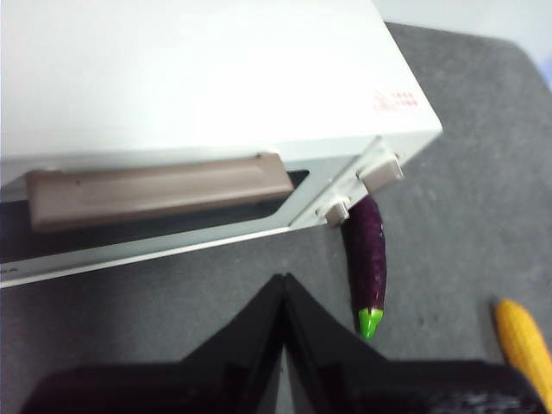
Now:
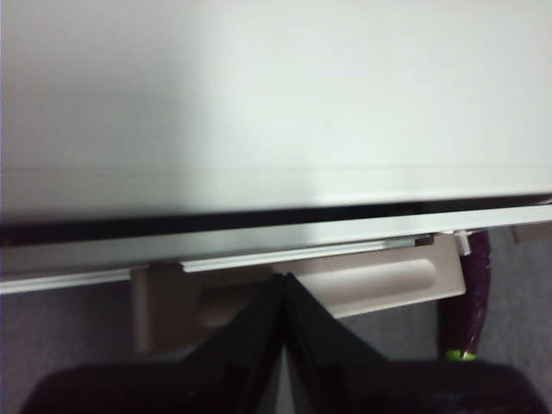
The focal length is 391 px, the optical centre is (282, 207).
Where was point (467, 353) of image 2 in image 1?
[373, 309]
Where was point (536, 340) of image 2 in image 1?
[442, 297]
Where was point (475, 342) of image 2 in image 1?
[380, 299]
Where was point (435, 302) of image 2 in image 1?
[346, 274]
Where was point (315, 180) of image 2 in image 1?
[159, 133]
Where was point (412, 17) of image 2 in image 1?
[233, 32]
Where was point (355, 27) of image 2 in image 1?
[188, 39]
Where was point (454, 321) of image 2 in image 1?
[360, 285]
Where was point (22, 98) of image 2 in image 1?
out of view
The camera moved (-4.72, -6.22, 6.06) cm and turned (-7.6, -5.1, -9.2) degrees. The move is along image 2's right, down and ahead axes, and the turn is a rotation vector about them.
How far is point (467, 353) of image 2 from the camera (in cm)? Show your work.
Match in image 1: (373, 309)
Lens distortion: small
Without the rotation = (373, 309) rotated by (7.6, 5.1, 9.2) degrees = (394, 273)
Disparity in y = 273 − 353 = -80 px
Pixels from centre = 273 − 207 = 66 px
Depth = (focal length × move down − pixels from centre × move ahead) / disparity = (391 × (-6.22) − 66 × 6.06) / (-80) = (-2432.02 − 399.96) / (-80) = -2831.98 / (-80) = 35.4 cm
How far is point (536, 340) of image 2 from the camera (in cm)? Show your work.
Match in image 1: (442, 297)
Lens distortion: small
Without the rotation = (442, 297) rotated by (7.6, 5.1, 9.2) degrees = (466, 274)
Disparity in x = 466 − 536 = -70 px
Pixels from centre = 466 − 282 = 184 px
Depth = (focal length × move right − pixels from centre × move ahead) / disparity = (391 × (-4.72) − 184 × 6.06) / (-70) = (-1845.52 − 1115.04) / (-70) = -2960.56 / (-70) = 42.3 cm
